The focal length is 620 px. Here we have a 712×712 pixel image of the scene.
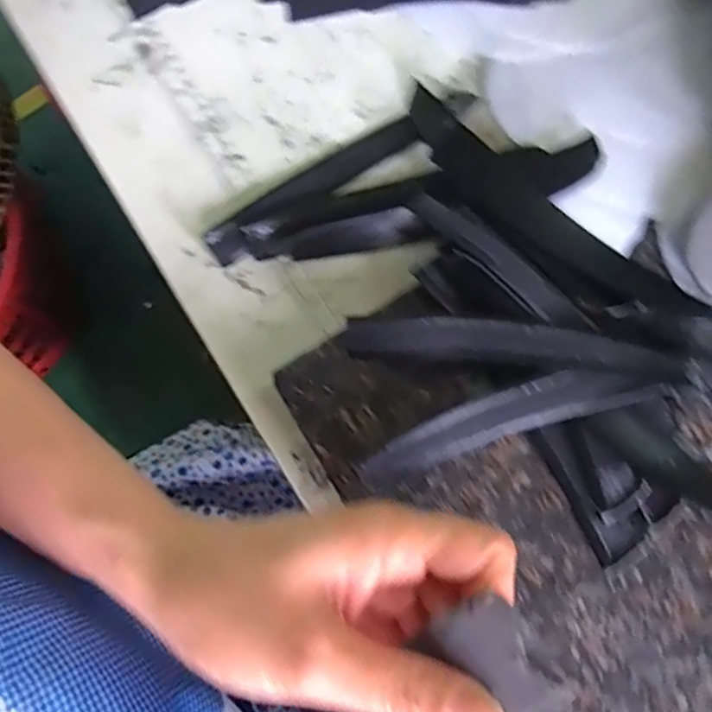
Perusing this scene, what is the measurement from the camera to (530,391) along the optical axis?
0.920 feet

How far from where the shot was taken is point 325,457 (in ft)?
1.00

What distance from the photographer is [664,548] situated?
27.9 cm

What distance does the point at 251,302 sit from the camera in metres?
0.34

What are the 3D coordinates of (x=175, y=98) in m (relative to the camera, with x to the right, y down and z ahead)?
(-0.107, -0.153, 0.371)

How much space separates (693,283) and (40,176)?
4.032ft

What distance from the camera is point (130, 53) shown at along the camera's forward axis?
381 mm

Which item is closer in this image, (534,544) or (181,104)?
(534,544)

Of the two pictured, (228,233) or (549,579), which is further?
(228,233)

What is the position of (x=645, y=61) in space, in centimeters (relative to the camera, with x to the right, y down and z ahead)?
(15.2, -15.5, 32.8)

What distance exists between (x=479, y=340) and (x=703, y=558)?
0.14 metres

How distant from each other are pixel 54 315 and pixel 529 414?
959 millimetres

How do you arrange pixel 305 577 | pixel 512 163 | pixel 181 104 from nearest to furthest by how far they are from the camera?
pixel 305 577
pixel 512 163
pixel 181 104

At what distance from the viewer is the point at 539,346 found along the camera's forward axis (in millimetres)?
284

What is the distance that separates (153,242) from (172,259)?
0.056 feet

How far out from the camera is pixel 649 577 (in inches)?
10.98

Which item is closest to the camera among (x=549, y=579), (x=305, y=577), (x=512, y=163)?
(x=305, y=577)

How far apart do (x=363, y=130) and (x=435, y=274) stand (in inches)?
4.49

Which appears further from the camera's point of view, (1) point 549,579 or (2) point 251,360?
(2) point 251,360

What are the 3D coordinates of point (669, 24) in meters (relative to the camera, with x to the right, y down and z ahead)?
(0.164, -0.173, 0.326)

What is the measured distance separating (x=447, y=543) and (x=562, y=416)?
0.337 feet

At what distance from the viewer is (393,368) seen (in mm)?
304

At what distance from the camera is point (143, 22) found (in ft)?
1.26
